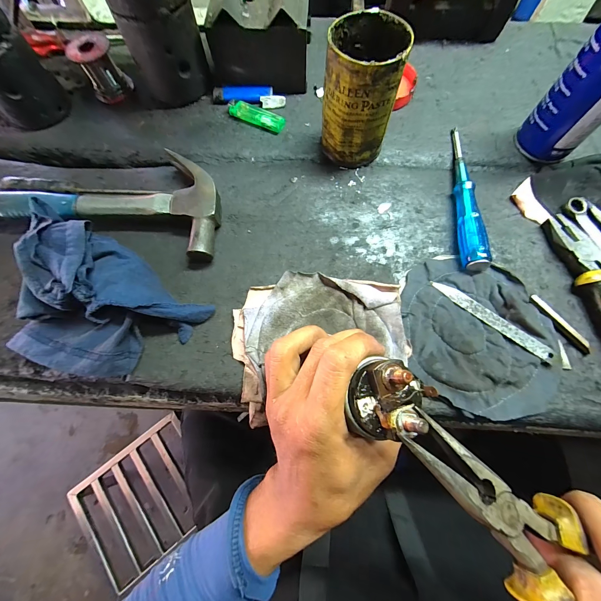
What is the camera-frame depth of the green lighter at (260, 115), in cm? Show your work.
Edges: (228, 105), (284, 128)
True span parallel to the image plane ≈ 7.8 cm
Apparent span = √((284 − 228)² + (128 − 105)²) = 61 px
Focal length ≈ 280 px
Distance = focal length × true span ÷ apparent span = 280 × 7.8 ÷ 61 = 35.8 cm
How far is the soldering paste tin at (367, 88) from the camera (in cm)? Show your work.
Edges: (380, 8), (332, 162)
True span parallel to the image plane ≈ 17.2 cm
Apparent span = √((380 − 332)² + (162 − 8)²) = 161 px
Distance = focal length × true span ÷ apparent span = 280 × 17.2 ÷ 161 = 29.9 cm
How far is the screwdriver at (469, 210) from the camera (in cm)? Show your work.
Edges: (451, 131), (479, 270)
True span parallel to the image plane ≈ 16.0 cm
Apparent span = √((479 − 451)² + (270 − 131)²) = 142 px
Distance = focal length × true span ÷ apparent span = 280 × 16.0 ÷ 142 = 31.5 cm
